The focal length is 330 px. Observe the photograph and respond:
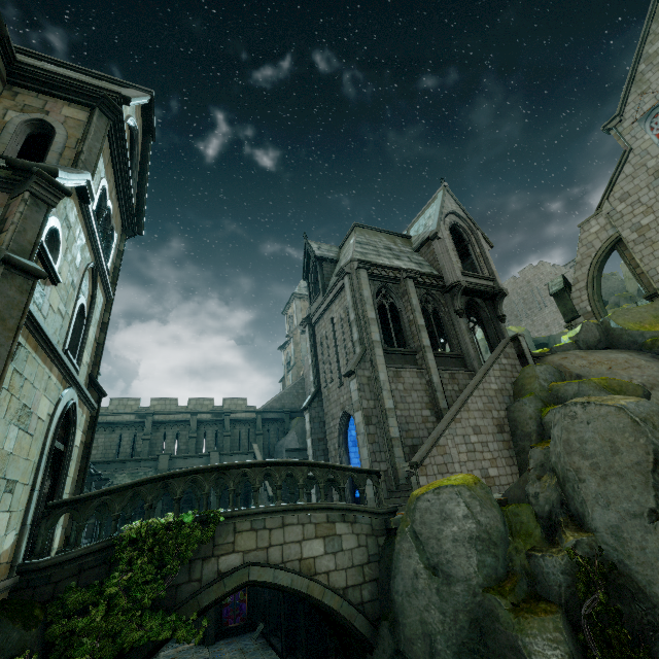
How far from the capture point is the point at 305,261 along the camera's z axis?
26109mm

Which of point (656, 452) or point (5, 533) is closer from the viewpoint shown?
point (5, 533)

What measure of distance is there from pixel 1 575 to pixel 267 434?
25.5 meters

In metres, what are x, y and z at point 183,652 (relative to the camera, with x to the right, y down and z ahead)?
(-8.40, 18.61, 19.00)

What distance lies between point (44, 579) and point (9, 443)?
3.21m

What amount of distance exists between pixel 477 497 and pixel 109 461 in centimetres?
2445

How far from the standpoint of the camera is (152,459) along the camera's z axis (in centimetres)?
2402

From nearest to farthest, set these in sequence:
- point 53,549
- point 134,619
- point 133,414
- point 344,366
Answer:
point 134,619 < point 53,549 < point 344,366 < point 133,414

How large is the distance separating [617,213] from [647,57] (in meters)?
9.33

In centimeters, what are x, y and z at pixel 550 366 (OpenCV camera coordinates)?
(1042, 172, 1555)

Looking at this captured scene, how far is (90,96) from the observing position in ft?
34.4

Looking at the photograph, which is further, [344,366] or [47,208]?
[344,366]

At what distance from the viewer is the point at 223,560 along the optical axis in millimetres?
8219

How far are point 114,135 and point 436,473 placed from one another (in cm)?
1683

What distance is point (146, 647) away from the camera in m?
6.98

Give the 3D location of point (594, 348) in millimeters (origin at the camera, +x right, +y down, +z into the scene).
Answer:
(13793, 991, 17141)

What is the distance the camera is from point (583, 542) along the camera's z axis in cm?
718

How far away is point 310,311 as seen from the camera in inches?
971

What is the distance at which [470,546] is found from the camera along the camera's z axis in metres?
7.94

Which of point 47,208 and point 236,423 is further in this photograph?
point 236,423

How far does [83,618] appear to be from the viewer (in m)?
6.59

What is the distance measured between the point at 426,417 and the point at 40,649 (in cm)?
1442

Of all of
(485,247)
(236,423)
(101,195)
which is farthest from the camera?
(236,423)
